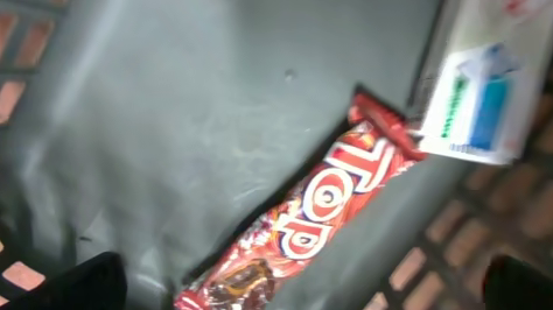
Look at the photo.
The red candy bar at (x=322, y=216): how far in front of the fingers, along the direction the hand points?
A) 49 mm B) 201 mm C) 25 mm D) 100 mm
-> D
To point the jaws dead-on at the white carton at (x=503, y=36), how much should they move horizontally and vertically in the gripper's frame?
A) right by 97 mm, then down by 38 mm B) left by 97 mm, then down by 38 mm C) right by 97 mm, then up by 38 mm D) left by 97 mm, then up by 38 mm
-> C
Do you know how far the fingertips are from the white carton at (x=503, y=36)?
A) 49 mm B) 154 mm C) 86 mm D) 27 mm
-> B
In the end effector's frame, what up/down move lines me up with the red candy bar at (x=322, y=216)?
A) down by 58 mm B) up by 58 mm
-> A
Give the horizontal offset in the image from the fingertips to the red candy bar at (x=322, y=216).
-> Right by 12 mm.
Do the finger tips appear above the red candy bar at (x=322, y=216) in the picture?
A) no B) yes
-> A
